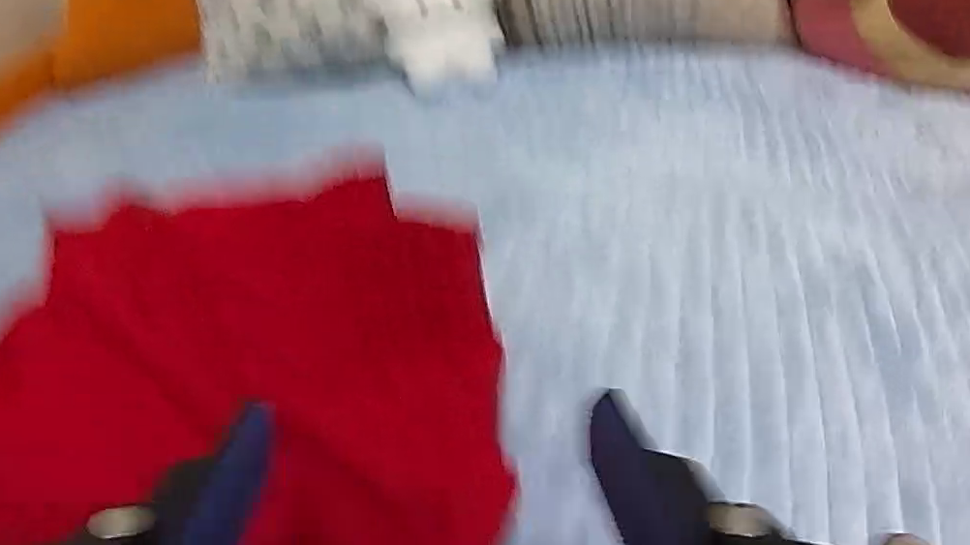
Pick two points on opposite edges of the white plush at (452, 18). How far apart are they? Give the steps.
Actual size ≈ 12.6 cm
Opposite edges: (385, 30), (493, 11)
Apparent size = √((493 - 385)² + (30 - 11)²) = 110 px
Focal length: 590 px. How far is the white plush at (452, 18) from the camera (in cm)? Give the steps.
Depth = focal length · actual size / apparent size = 590 · 12.6 / 110 = 67.6 cm
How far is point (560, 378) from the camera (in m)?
0.286
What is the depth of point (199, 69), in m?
0.969
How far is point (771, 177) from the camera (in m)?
0.386
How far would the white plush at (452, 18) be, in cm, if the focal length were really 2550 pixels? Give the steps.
Depth = focal length · actual size / apparent size = 2550 · 12.6 / 110 = 292.1 cm
